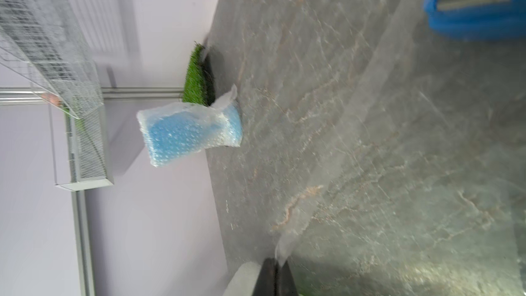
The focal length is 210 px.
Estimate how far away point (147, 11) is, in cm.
47.9
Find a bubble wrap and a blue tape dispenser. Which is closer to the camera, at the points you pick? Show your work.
Bubble wrap: pixel (181, 128), depth ≈ 35.7 cm
Blue tape dispenser: pixel (476, 5), depth ≈ 8.8 cm
Depths: 8.8 < 35.7
Answer: blue tape dispenser
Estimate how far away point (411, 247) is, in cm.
16.5
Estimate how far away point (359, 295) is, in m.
0.218
